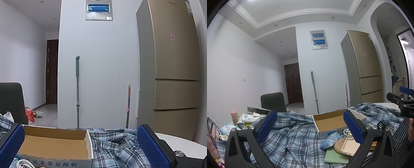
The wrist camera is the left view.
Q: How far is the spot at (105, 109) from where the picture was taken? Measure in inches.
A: 59 inches
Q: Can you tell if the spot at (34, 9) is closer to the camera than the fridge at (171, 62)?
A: no
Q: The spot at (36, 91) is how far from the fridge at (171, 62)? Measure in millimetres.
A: 3520 millimetres
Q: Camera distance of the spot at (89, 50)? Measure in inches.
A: 59 inches
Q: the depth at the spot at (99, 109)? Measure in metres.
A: 1.51 metres
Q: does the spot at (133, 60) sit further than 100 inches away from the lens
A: no
